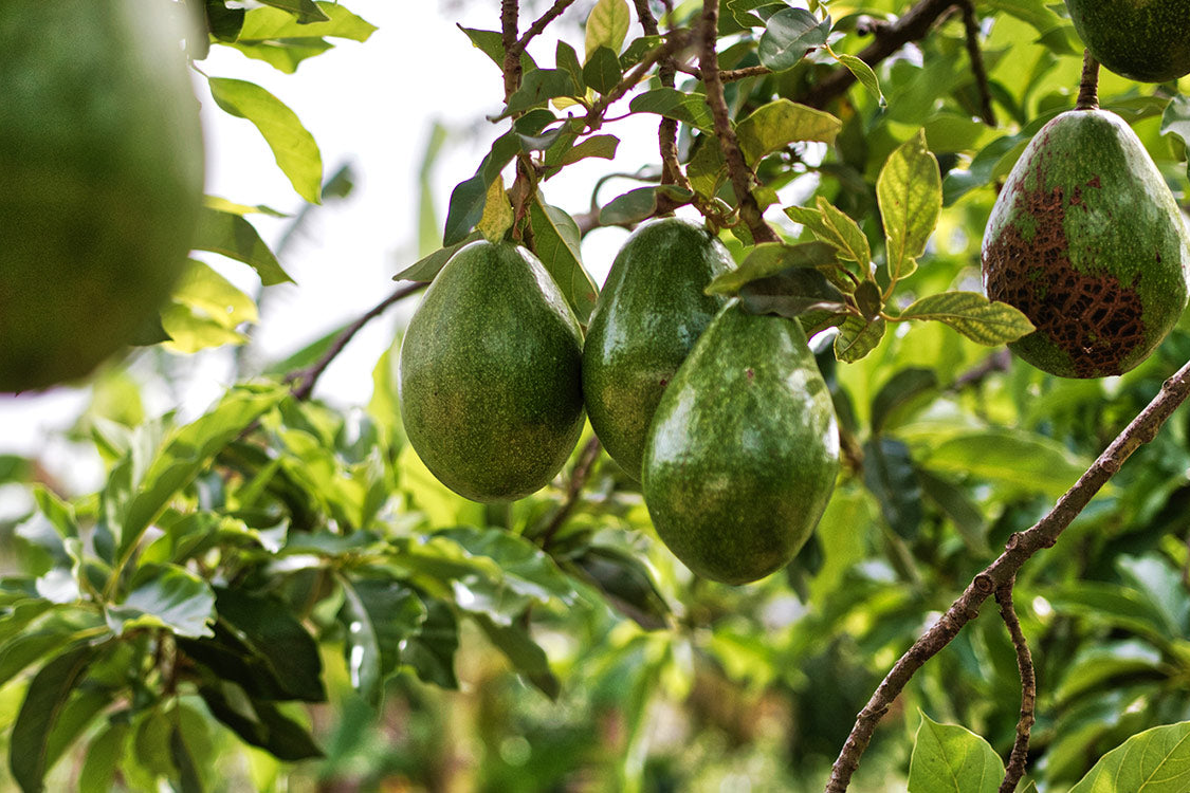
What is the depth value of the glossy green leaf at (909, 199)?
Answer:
Roughly 623 millimetres from the viewpoint.
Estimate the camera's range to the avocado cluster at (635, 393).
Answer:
It's roughly 632 millimetres from the lens.
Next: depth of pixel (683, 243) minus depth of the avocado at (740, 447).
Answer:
The gap is 103 millimetres.
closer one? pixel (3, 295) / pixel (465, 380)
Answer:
Pixel (3, 295) is closest.
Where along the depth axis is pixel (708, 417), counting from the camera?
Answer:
It's 579 millimetres away.
